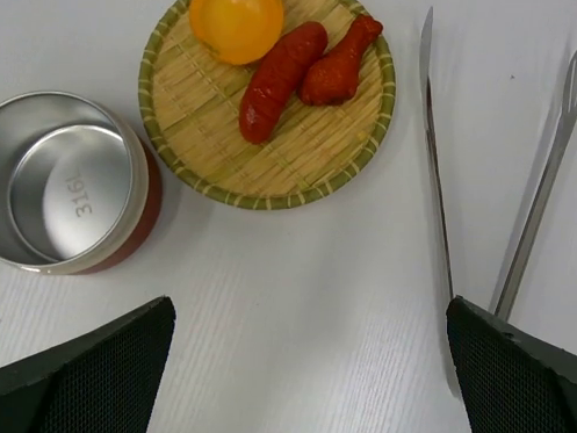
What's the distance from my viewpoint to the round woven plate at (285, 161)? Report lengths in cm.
Maybe 32.2 cm.
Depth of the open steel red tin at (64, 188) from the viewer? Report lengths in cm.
It's roughly 33.1 cm from the lens.
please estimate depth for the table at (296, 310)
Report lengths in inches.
About 12.5 in.
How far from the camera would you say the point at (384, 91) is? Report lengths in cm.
Its depth is about 31.8 cm.
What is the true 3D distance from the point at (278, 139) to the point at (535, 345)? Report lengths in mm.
I'd say 252 mm.
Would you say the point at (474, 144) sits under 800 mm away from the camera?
yes
